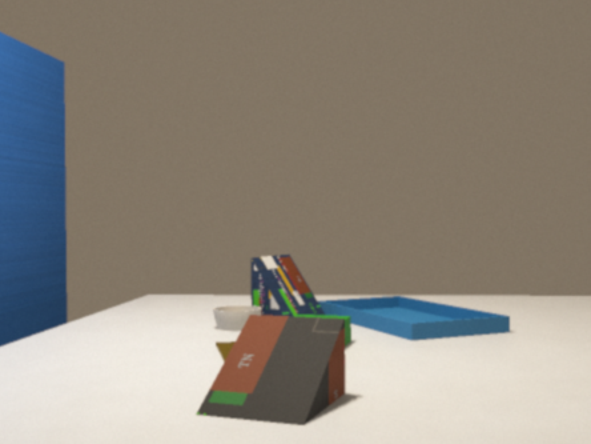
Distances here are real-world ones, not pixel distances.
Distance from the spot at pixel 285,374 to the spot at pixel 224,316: 38 cm
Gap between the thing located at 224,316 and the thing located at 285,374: 30 cm
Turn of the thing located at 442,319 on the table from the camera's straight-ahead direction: 23 degrees
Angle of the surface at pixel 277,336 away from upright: 59 degrees
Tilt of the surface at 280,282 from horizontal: 55 degrees
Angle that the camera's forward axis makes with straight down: 89 degrees
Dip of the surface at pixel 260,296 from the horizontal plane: 90 degrees
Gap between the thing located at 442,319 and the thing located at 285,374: 26 cm
